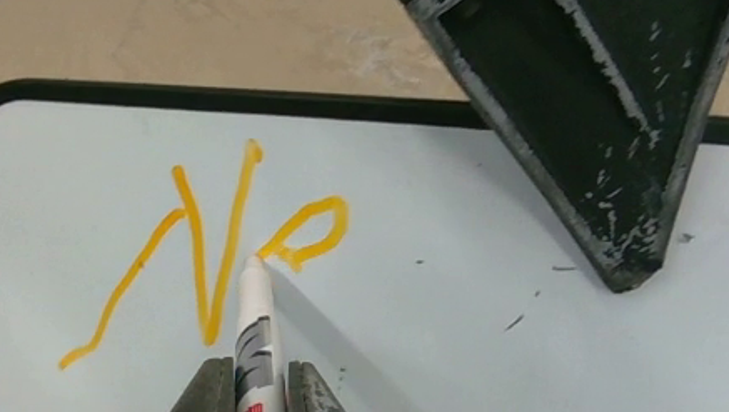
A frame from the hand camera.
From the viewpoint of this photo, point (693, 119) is 15.2 cm away.
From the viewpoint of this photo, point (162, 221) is 18.6 cm away.
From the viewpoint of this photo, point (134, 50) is 46.8 cm away.
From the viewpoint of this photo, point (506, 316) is 17.9 cm away.
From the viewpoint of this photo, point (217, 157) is 18.2 cm away.
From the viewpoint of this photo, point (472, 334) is 18.1 cm away.
